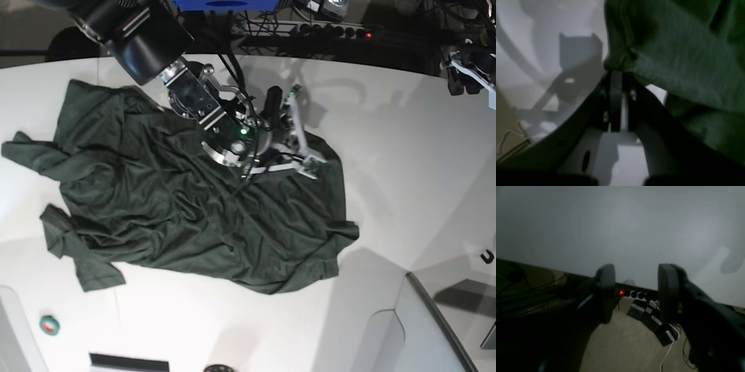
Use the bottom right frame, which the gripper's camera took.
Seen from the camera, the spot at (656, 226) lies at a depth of 16.7cm.
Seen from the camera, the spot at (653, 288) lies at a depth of 16.7cm.
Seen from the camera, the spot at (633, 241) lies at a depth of 17.2cm.
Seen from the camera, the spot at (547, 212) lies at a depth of 18.9cm.
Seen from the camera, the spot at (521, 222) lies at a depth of 19.3cm.
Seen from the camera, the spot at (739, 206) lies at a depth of 14.9cm.
